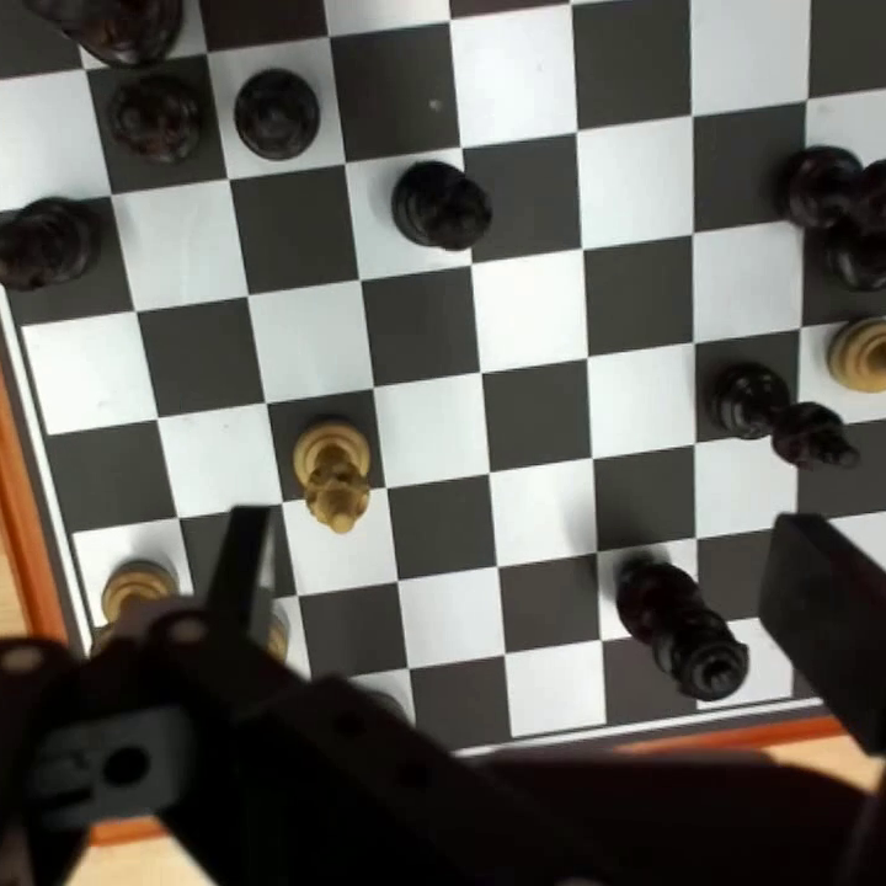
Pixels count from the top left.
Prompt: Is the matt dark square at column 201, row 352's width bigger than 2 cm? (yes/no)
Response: yes

